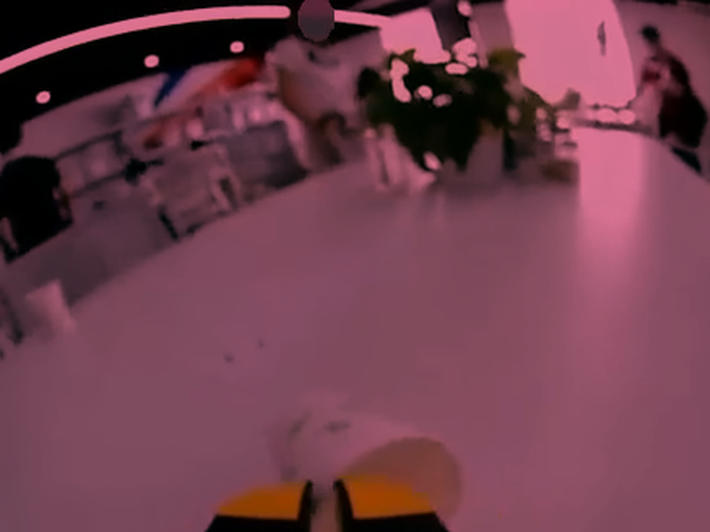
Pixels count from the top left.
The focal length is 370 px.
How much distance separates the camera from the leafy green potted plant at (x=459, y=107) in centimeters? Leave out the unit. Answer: 58.9
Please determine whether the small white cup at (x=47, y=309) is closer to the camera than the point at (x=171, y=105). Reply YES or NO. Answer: YES
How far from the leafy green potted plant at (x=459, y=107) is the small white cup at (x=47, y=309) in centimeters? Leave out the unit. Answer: 83.1
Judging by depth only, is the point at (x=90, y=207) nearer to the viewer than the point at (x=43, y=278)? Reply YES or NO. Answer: NO
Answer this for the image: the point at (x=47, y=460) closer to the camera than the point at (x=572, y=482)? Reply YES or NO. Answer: NO
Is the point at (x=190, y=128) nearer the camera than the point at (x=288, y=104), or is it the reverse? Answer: point at (x=288, y=104)
